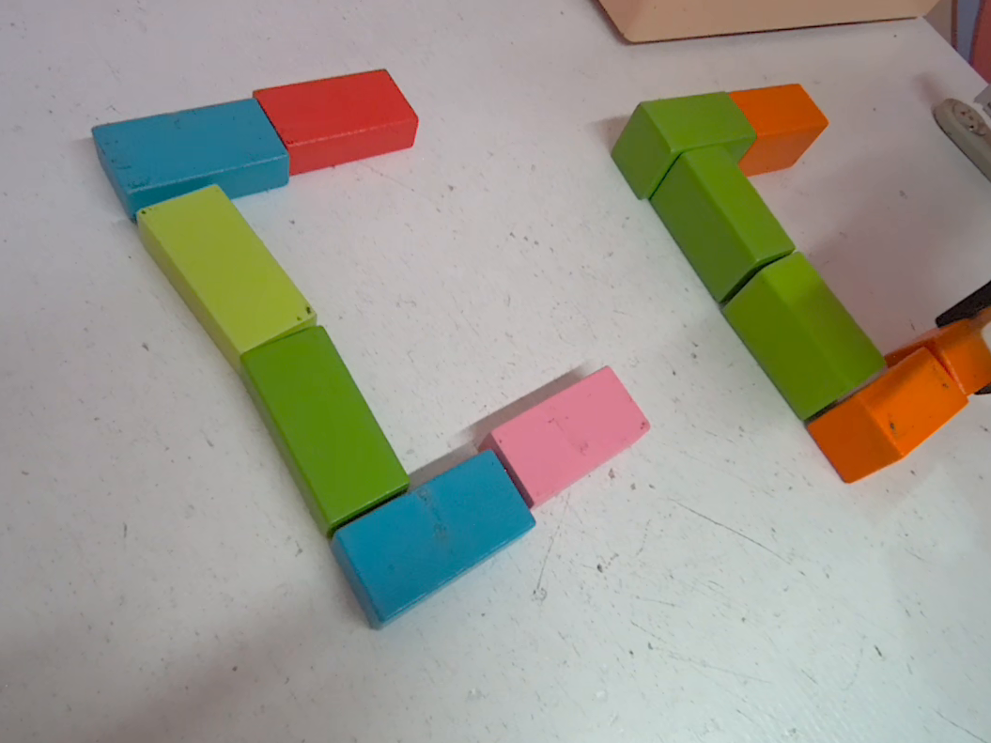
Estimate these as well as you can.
| physical length of the green column seen at (762, 280) | 0.06 metres. |
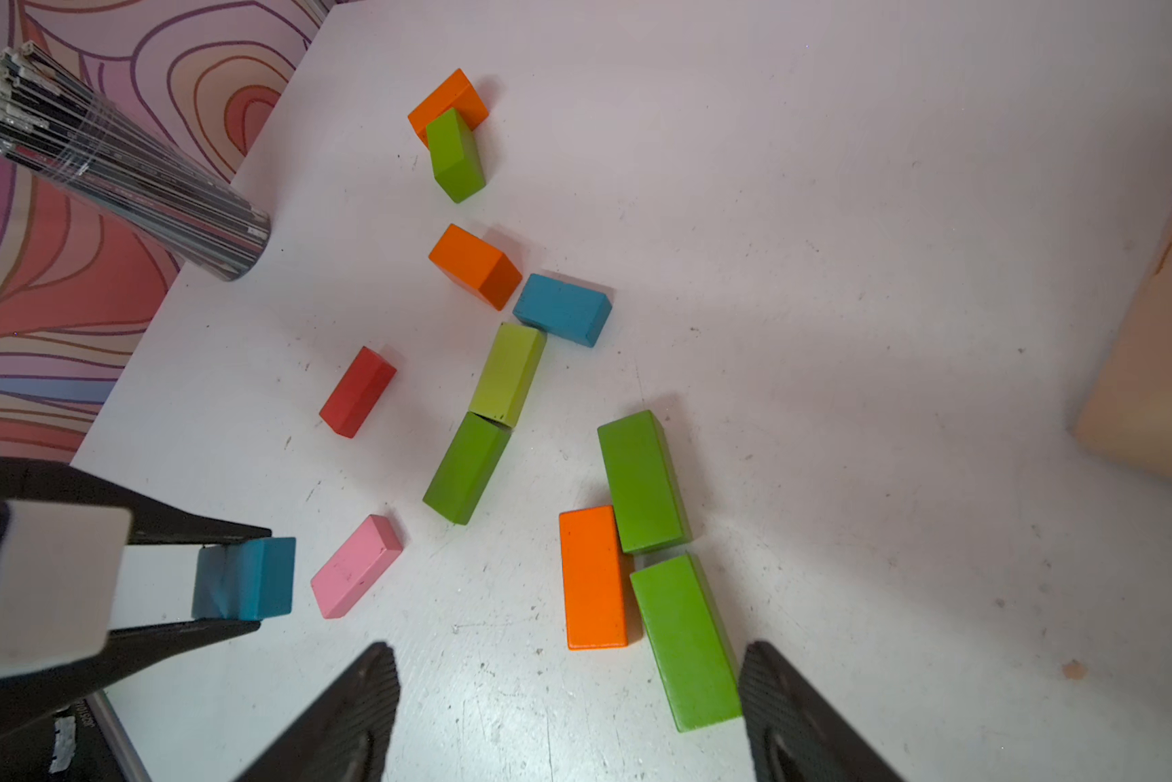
| physical length of the lime block seen at (508, 371) | 0.06 metres. |
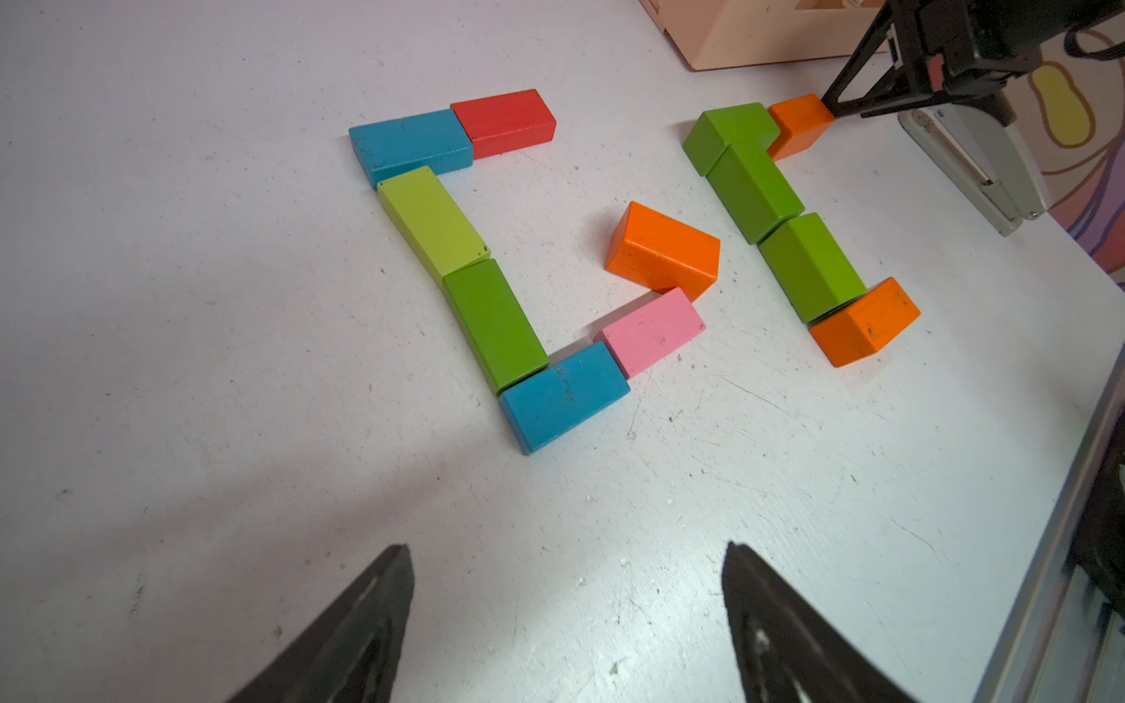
| physical length of the blue corner block seen at (563, 395) | 0.06 metres. |
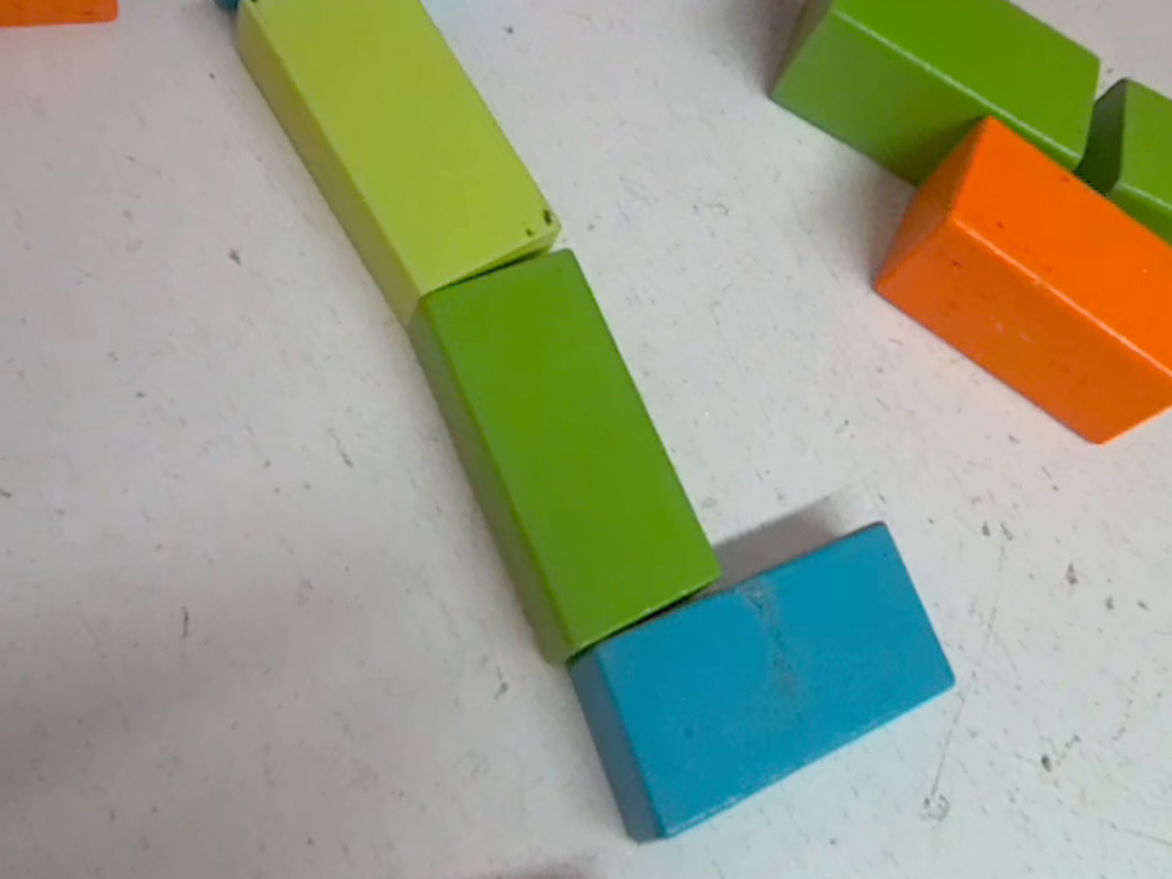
| physical length of the dark green block seen at (565, 442) | 0.06 metres. |
